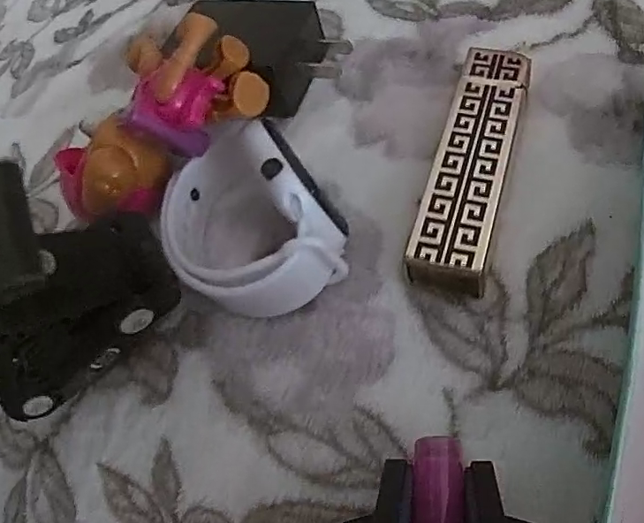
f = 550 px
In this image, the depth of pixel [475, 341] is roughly 13.3 cm.
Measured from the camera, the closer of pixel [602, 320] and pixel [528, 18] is pixel [602, 320].
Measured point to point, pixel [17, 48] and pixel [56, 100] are 11.0 cm apart.
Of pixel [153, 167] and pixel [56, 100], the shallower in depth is pixel [153, 167].
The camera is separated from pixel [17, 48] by 30.3 cm.
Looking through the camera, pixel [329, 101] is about 18.5 cm away.
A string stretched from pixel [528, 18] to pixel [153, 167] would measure 14.2 cm.
